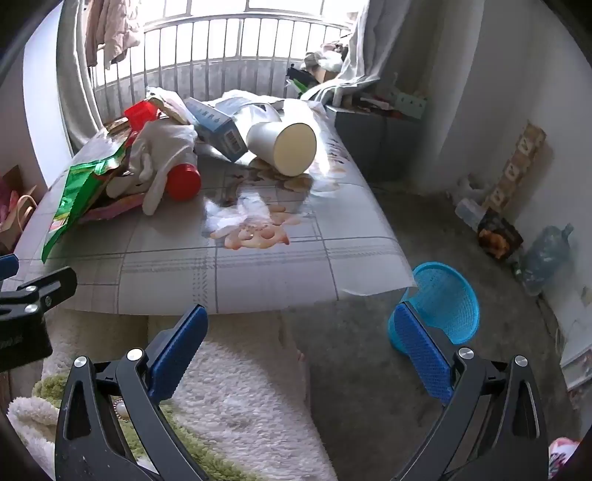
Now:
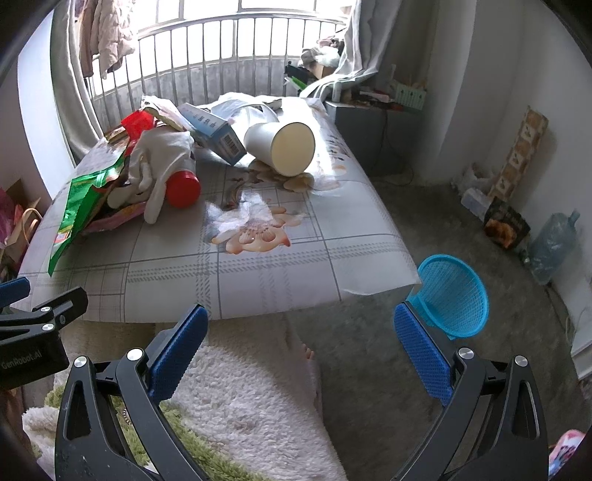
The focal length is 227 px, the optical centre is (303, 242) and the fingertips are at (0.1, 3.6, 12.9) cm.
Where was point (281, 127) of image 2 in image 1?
[285, 126]
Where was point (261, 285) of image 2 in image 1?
[259, 281]
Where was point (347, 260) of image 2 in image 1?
[345, 261]
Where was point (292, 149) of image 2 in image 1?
[294, 149]
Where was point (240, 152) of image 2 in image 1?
[242, 149]
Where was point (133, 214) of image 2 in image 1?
[131, 205]
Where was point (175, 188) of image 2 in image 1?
[176, 180]
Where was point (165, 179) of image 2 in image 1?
[166, 171]
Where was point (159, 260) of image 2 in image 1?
[156, 252]
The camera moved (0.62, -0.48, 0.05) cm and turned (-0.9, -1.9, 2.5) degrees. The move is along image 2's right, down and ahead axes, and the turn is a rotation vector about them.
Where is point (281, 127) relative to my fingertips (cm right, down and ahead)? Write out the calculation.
Same point in image 1: (285, 126)
Lens distortion: small
Without the rotation = (285, 126) rotated by (0.9, 1.9, -2.5) degrees = (287, 122)
Disparity in x = 287 - 281 = 6 px, too small to triangulate
Depth by eye ≈ 23.0 cm
Right of the camera ≈ -2.5 cm
Down from the camera ≈ -12.9 cm
Offset = (right, down, depth) - fingertips = (-2.5, -12.9, 23.0) - (0.1, 3.6, 12.9) = (-2.6, -16.5, 10.1) cm
Between the fingers? no
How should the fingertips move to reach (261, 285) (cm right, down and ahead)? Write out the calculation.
Same point in image 1: (259, 281)
Lens distortion: small
Without the rotation = (259, 281) rotated by (0.9, 1.9, -2.5) degrees = (269, 279)
Disparity in x = 269 - 261 = 8 px, too small to triangulate
Depth by eye ≈ 17.5 cm
Right of the camera = (x - centre x) * depth / focal length = (261 - 303) * 17.5 / 227 = -3.2 cm
Down from the camera = (y - centre y) * depth / focal length = (285 - 242) * 17.5 / 227 = 3.3 cm
Offset = (right, down, depth) - fingertips = (-3.2, 3.3, 17.5) - (0.1, 3.6, 12.9) = (-3.3, -0.3, 4.6) cm
Between the fingers? no
